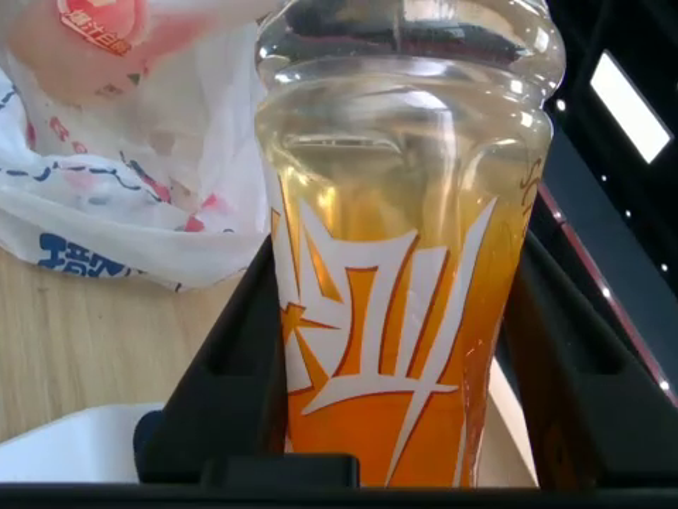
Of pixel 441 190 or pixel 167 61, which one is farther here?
pixel 167 61

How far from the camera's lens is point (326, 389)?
0.084 metres

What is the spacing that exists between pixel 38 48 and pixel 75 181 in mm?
134

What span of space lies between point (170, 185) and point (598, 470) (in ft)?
1.205

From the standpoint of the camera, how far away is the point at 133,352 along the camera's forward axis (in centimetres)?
25.4

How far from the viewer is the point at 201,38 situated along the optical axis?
29.7 centimetres

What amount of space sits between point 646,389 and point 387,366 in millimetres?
42

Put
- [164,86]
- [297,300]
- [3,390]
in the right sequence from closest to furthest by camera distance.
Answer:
1. [297,300]
2. [3,390]
3. [164,86]

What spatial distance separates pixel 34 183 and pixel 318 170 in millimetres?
167

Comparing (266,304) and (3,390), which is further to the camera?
(3,390)

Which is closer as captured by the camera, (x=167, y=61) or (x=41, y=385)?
(x=41, y=385)

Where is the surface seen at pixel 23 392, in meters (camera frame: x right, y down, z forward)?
(-0.122, 0.053, 0.186)

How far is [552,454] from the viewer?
0.080m

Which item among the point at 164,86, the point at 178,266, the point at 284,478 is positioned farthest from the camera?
the point at 164,86

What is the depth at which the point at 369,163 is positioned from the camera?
0.072 m

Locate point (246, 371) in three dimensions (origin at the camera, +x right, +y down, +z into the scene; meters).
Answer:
(-0.016, 0.020, 0.082)

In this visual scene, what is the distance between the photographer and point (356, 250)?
75mm

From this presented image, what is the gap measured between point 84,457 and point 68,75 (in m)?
0.240

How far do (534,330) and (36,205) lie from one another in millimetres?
196

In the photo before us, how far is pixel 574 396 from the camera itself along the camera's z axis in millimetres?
73

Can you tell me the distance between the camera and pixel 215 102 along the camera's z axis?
0.376 meters

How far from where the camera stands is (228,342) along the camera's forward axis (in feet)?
0.285

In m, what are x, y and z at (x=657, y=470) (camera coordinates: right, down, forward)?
(0.044, 0.030, 0.061)
